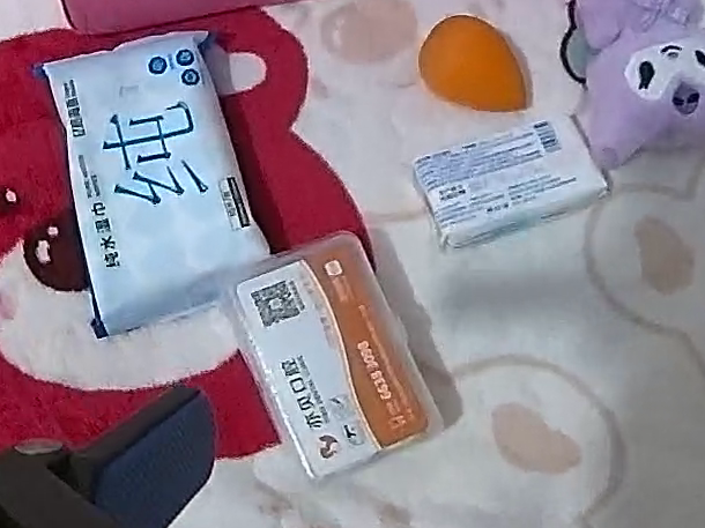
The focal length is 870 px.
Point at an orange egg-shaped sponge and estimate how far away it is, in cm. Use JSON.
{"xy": [472, 59], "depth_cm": 38.3}
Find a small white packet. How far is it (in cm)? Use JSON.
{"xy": [511, 181], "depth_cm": 37.7}
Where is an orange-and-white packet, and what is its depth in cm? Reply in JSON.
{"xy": [336, 365], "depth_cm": 31.8}
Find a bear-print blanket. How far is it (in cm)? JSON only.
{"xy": [684, 349], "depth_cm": 37.9}
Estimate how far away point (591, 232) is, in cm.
39.6
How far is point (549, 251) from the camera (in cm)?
38.9
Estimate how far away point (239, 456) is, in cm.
31.9
